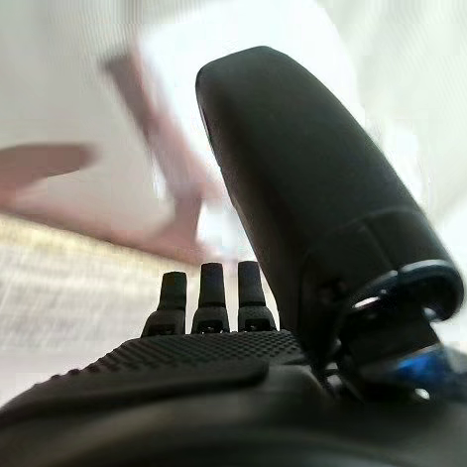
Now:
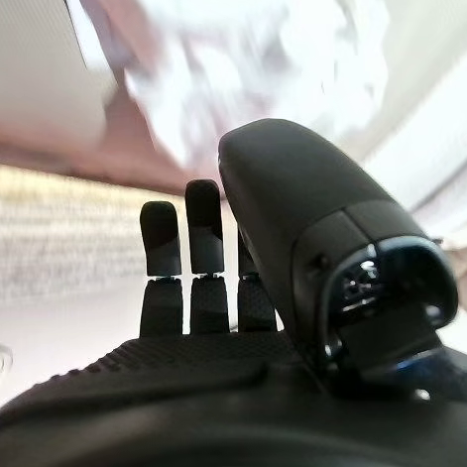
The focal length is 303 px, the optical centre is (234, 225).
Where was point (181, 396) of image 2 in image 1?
on the gripper
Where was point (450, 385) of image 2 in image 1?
on the gripper
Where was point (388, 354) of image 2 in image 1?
on the gripper
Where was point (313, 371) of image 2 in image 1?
on the gripper
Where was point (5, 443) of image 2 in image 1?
on the gripper
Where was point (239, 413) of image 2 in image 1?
on the gripper
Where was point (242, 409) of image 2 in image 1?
on the gripper
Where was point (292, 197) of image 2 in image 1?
on the gripper
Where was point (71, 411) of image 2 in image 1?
on the gripper
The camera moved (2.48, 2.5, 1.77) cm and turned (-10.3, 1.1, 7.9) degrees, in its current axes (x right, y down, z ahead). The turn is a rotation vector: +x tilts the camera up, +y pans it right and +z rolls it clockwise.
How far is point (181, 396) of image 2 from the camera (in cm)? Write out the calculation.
Match in image 1: it moves with the camera, so can't triangulate
Depth by eye ≈ 5.2 cm
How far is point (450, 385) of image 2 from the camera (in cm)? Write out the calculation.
Match in image 1: it moves with the camera, so can't triangulate
Depth by eye ≈ 4.9 cm
